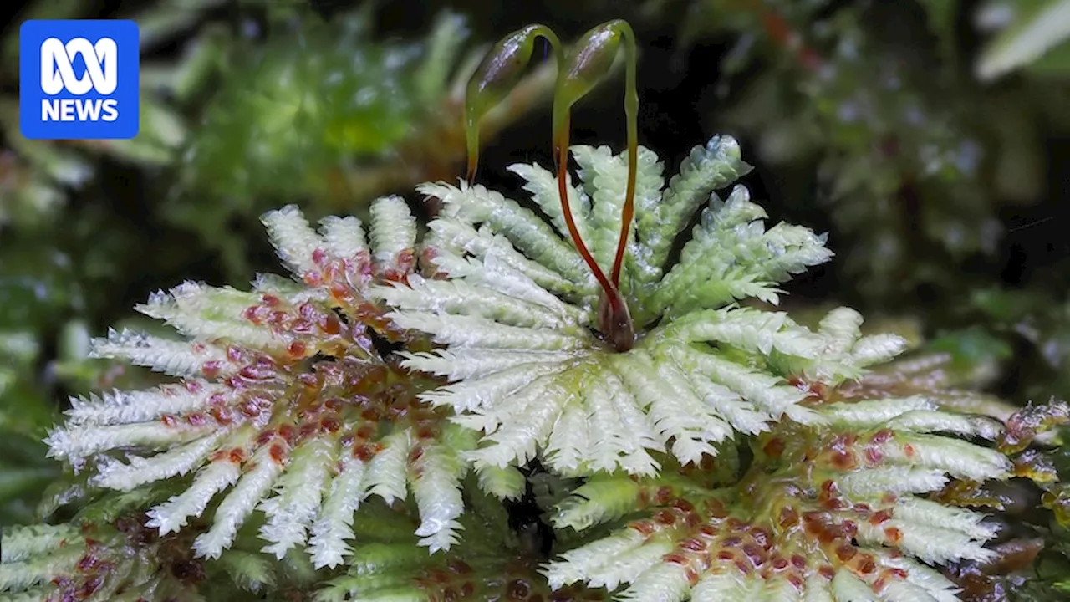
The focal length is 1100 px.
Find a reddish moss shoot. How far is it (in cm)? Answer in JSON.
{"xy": [565, 96], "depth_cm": 3.6}
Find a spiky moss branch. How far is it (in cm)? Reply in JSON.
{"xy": [672, 308], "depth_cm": 4.3}
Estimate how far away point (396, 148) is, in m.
0.06
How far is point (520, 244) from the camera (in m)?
0.04
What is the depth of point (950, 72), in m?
0.06
